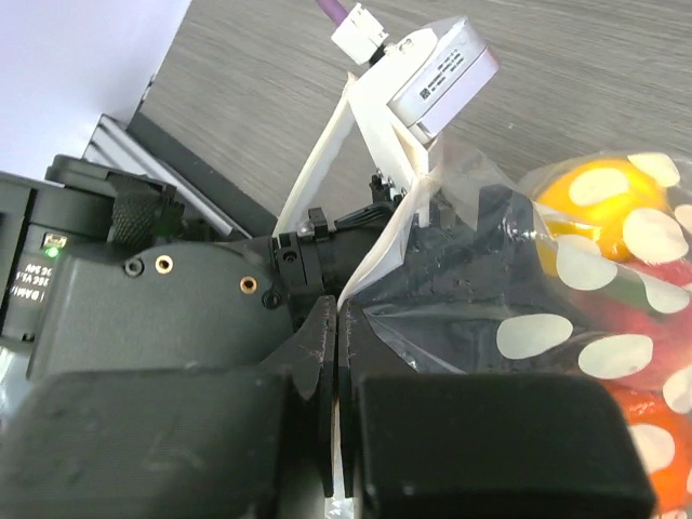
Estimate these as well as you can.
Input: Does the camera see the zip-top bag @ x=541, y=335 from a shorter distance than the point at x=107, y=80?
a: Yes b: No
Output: a
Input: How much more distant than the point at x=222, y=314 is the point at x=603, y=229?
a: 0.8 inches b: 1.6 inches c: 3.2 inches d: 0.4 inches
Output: c
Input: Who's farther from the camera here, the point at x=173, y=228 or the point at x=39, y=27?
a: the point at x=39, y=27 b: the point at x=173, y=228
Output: a
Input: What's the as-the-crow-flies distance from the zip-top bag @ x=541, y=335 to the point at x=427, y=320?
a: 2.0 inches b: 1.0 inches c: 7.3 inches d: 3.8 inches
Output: a
